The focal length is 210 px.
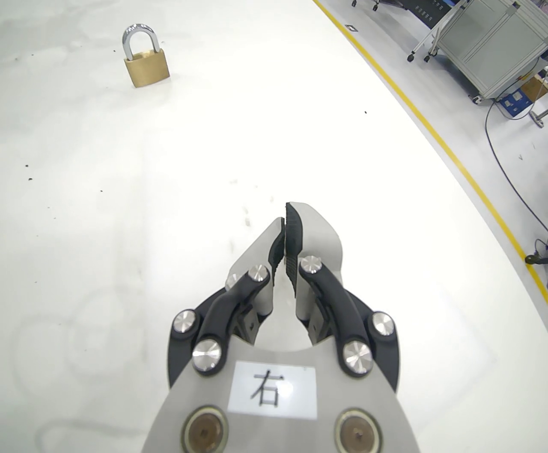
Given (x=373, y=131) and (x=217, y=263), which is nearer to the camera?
(x=217, y=263)

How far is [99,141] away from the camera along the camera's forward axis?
20.8 centimetres

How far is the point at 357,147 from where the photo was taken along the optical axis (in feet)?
0.93

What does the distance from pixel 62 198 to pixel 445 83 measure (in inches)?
122.20

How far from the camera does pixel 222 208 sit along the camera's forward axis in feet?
0.68

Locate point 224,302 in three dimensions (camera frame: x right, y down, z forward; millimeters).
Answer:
(-19, 31, 73)

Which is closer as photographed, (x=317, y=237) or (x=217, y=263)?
(x=317, y=237)

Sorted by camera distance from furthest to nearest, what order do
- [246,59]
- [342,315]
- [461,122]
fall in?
[461,122]
[246,59]
[342,315]

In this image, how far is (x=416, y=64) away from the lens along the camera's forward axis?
2.06 meters

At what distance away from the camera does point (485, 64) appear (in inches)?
75.42

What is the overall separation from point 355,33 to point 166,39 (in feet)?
8.32

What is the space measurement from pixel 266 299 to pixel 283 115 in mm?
255

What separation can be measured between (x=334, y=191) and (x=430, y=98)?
237.6 centimetres

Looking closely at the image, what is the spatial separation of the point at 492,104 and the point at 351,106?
3.25 meters

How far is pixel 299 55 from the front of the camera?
335 millimetres

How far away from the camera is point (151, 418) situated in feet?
0.45

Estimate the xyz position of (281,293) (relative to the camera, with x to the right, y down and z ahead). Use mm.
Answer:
(4, 73, 189)

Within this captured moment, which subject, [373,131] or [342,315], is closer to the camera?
[342,315]

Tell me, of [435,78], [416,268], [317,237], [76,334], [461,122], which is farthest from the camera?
[435,78]

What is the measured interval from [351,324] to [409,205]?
252mm

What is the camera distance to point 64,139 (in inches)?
7.89

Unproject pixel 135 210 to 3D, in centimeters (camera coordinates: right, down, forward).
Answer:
(-13.6, -0.4, 18.9)

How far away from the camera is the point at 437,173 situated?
0.30 m
